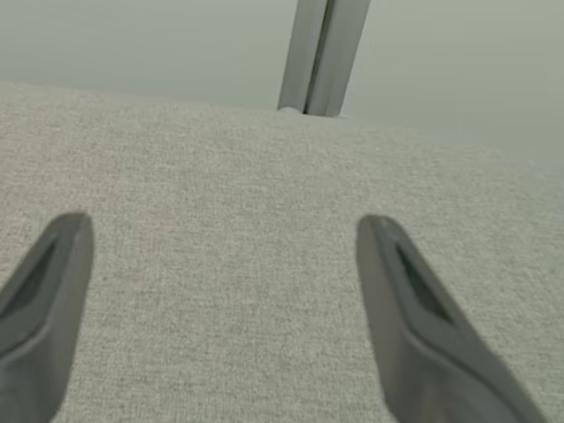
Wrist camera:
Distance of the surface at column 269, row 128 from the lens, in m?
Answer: The surface at column 269, row 128 sits about 0.438m away.
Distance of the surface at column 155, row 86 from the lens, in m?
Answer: The surface at column 155, row 86 sits about 0.735m away.
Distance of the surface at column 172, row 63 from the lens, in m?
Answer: The surface at column 172, row 63 sits about 0.726m away.
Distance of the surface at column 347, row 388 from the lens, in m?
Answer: The surface at column 347, row 388 sits about 0.247m away.
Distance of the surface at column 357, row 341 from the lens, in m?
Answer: The surface at column 357, row 341 sits about 0.268m away.
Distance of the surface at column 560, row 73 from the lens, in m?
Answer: The surface at column 560, row 73 sits about 0.800m away.
